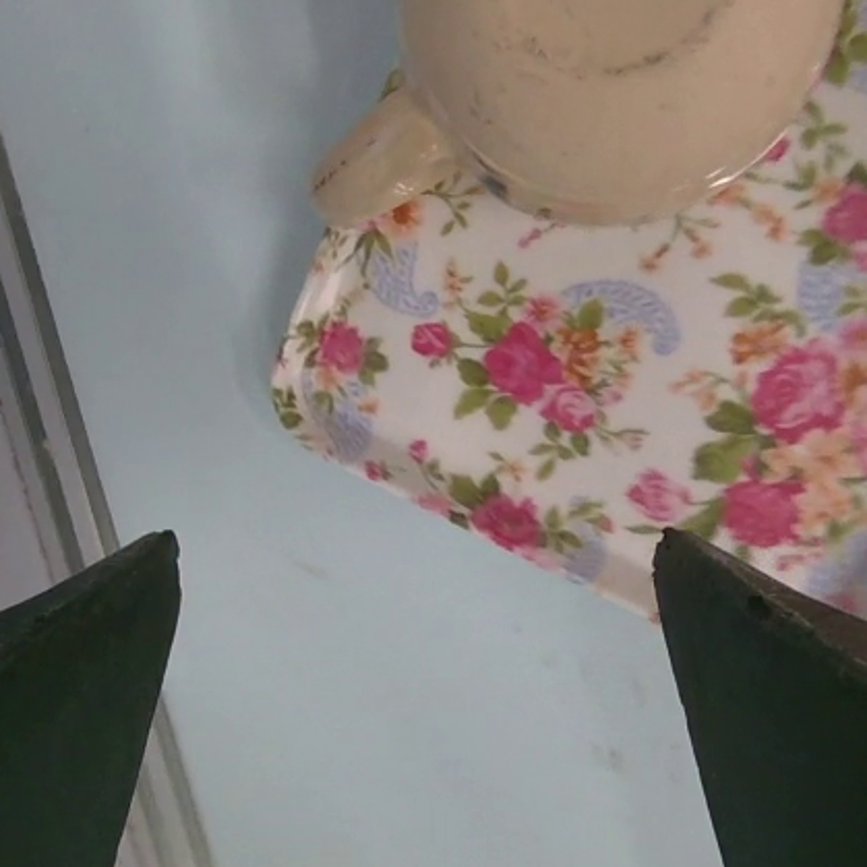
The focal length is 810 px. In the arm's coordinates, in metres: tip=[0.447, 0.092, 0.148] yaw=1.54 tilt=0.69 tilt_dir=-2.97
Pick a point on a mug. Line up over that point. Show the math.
Mug: at (601, 83)
Going straight down, the gripper lands at: (485, 429)
Offset right in the picture ~ 0.031 m
Offset up in the picture ~ 0.086 m
Picture right, in the arm's axes = (cos(yaw), sin(yaw)) = (cos(1.54), sin(1.54)) = (0.031, 1.000)
Picture up, in the arm's axes = (-sin(yaw), cos(yaw)) = (-1.000, 0.031)
Move = offset right * picture right + offset up * picture up = 0.031 * (0.031, 1.000) + 0.086 * (-1.000, 0.031) = (-0.085, 0.034) m
New position = tip + move = (0.447, 0.092) + (-0.085, 0.034) = (0.362, 0.126) m
Length of the move = sqrt((-0.085)**2 + 0.034**2) = 0.092 m
Lined up before the move (within 0.02 m)? 0.092 >= 0.02, so no
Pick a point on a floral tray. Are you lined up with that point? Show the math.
Floral tray: at (748, 369)
Going straight down, the gripper lands at: (485, 429)
Offset right in the picture ~ 0.082 m
Offset up in the picture ~ 0.021 m
Picture right, in the arm's axes = (cos(yaw), sin(yaw)) = (cos(1.54), sin(1.54)) = (0.031, 1.000)
Picture up, in the arm's axes = (-sin(yaw), cos(yaw)) = (-1.000, 0.031)
Move = offset right * picture right + offset up * picture up = 0.082 * (0.031, 1.000) + 0.021 * (-1.000, 0.031) = (-0.018, 0.083) m
New position = tip + move = (0.447, 0.092) + (-0.018, 0.083) = (0.429, 0.175) m
Length of the move = sqrt((-0.018)**2 + 0.083**2) = 0.085 m
Lined up (within 0.02 m)? 0.085 >= 0.02, so no
